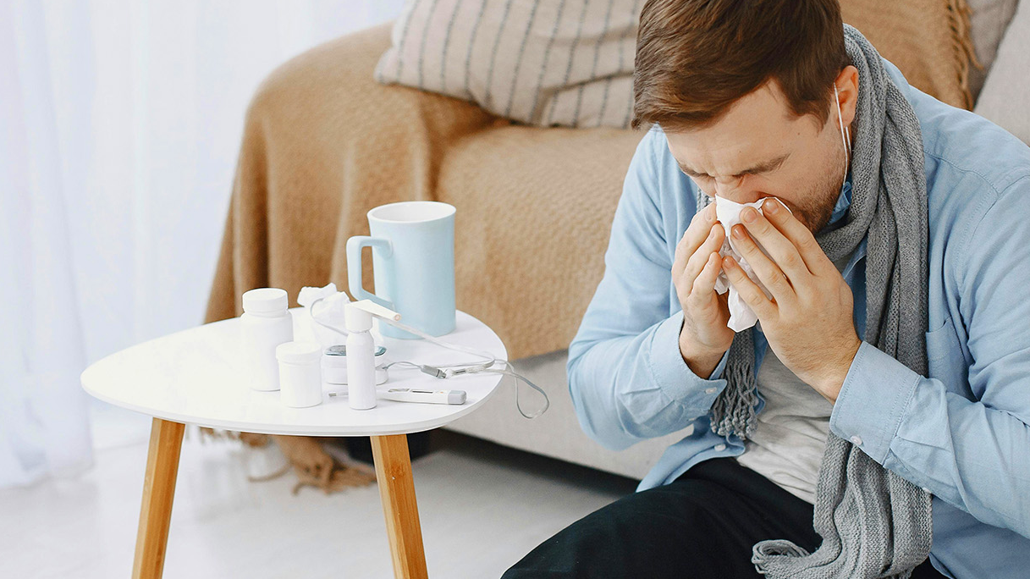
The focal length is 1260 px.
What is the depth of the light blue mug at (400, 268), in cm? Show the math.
Endpoints: (432, 201), (432, 335)
Physical size: about 13.6 cm
Size in pixels = 335 - 201 = 134 px
Depth = focal length * physical size / size in pixels = 1260 * 13.6 / 134 = 127.9 cm
